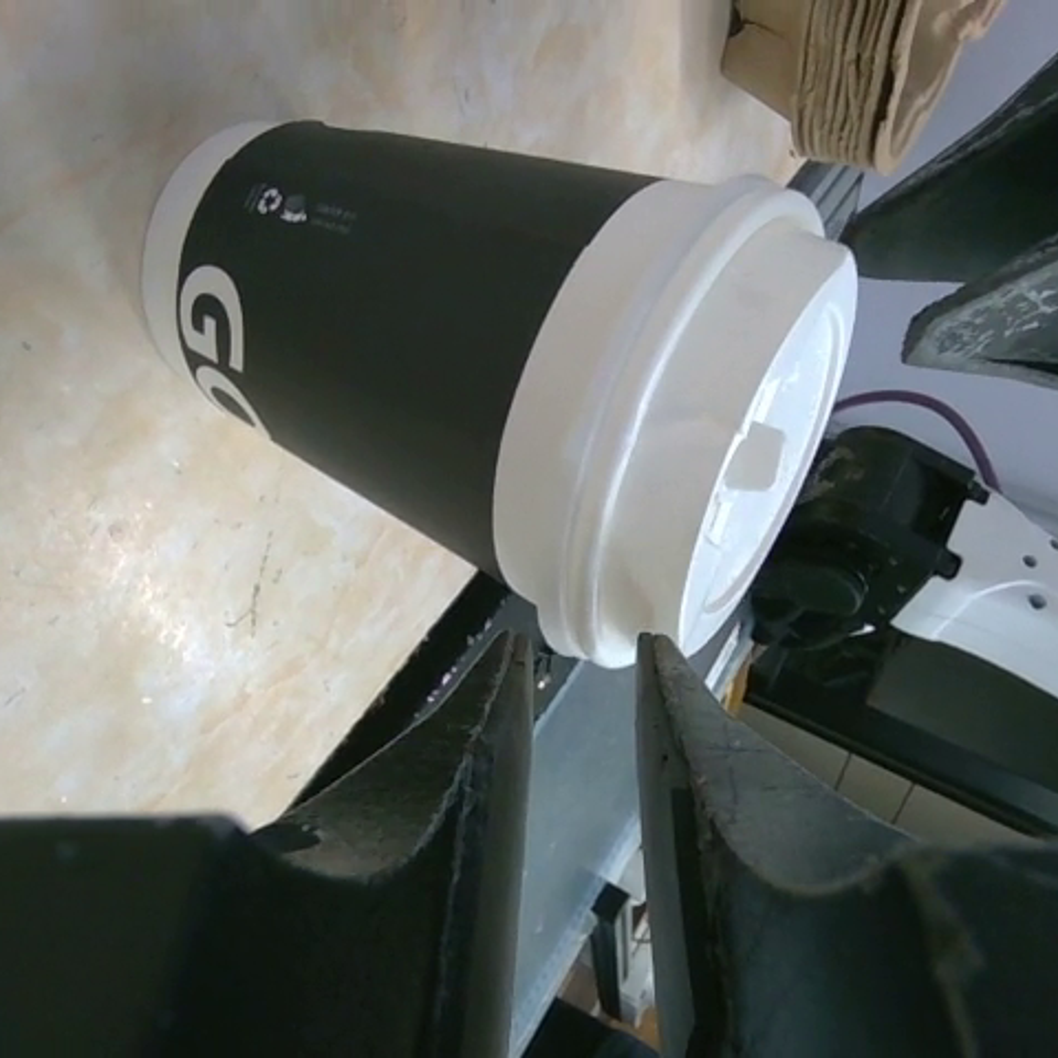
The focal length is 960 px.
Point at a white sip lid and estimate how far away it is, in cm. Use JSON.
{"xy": [686, 362], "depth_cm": 13.4}
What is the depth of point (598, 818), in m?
0.713
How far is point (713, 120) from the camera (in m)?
0.412
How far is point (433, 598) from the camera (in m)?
0.356
